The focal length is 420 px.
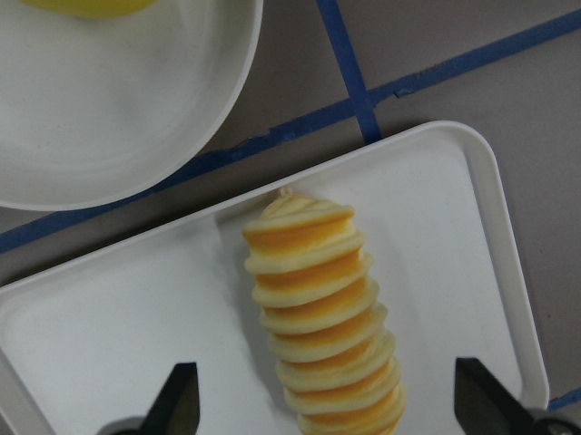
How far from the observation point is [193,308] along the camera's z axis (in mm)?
243

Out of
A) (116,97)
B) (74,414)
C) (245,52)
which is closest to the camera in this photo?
(245,52)

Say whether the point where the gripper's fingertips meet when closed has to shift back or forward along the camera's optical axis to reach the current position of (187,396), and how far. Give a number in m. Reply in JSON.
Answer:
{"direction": "back", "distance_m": 0.030}

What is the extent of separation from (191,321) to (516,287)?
194 mm

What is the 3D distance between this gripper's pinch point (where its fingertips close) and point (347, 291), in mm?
54

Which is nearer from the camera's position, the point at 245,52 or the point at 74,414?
the point at 245,52

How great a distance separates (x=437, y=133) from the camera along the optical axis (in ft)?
0.751

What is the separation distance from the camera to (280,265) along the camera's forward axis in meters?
0.200

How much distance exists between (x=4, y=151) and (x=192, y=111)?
0.313 feet

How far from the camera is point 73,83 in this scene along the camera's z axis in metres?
0.206

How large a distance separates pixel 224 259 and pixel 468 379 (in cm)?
14.4

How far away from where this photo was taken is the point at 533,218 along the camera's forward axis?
0.827 ft

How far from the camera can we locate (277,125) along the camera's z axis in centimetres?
22.5

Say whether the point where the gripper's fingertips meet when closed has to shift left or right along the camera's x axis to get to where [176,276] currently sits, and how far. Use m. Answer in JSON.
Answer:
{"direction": "left", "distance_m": 0.077}

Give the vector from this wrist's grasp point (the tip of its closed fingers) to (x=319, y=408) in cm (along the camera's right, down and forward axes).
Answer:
(0.2, 4.3, 6.1)

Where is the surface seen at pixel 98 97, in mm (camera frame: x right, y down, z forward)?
(-96, -60, 209)

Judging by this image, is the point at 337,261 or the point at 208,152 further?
the point at 208,152

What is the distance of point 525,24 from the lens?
0.734ft

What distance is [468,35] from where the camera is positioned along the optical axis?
0.731ft

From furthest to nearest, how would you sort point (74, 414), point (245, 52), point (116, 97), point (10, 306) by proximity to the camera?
point (74, 414) > point (10, 306) > point (116, 97) > point (245, 52)

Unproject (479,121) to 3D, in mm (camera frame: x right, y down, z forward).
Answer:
(104, -53, 235)

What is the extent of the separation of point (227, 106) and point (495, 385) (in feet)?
0.491

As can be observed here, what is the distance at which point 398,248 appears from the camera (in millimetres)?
247

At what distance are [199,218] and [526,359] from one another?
22.4 cm

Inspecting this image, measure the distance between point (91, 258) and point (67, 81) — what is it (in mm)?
90

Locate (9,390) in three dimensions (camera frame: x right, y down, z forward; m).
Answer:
(-0.162, 0.099, 0.240)

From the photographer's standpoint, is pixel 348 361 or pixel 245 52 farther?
pixel 348 361
